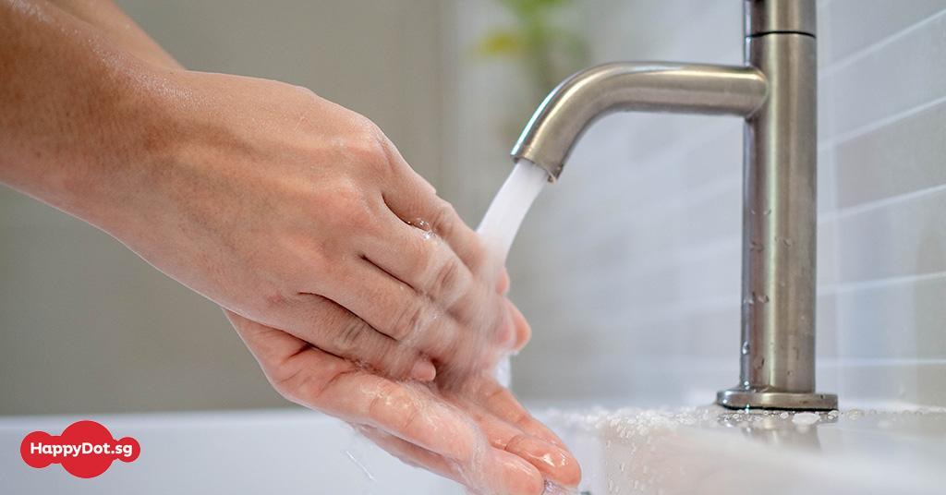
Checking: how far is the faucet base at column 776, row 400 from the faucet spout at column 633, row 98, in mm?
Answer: About 141 mm.
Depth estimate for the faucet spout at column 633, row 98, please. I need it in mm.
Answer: 574 mm from the camera.
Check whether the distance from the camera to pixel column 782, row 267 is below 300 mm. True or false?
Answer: False.
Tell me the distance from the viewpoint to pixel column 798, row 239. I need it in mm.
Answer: 577 mm from the camera.
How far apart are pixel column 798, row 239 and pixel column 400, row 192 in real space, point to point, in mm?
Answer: Around 172 mm, point to point.
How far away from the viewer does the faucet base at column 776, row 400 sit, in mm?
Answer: I'd say 561 mm.
